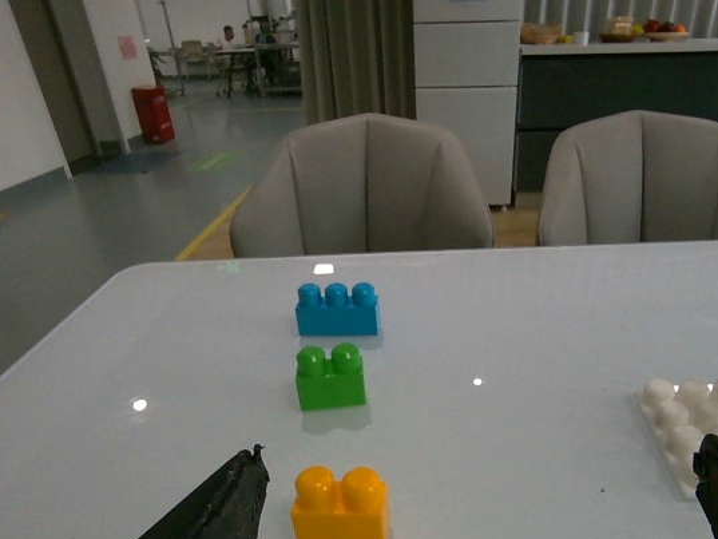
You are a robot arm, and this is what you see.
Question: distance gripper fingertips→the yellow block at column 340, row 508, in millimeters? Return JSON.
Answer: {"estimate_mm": 292}

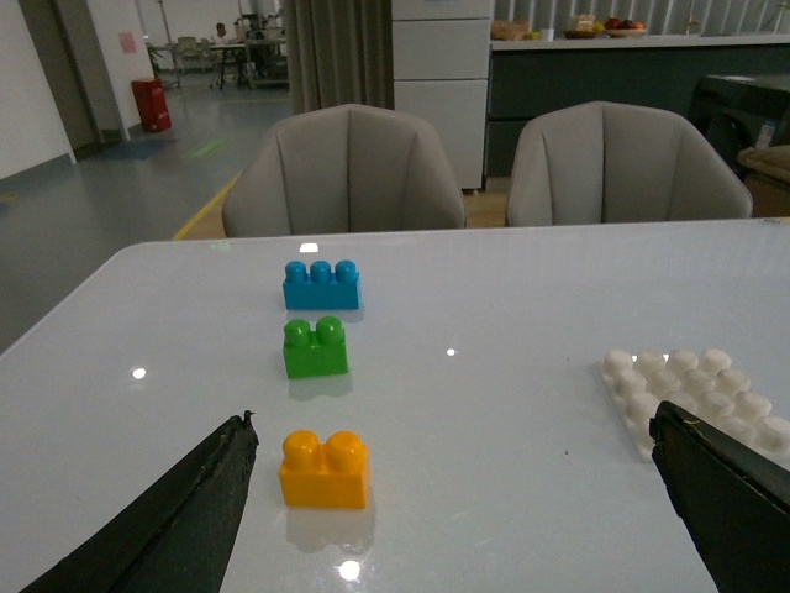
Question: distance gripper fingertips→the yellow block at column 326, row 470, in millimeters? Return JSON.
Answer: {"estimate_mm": 291}

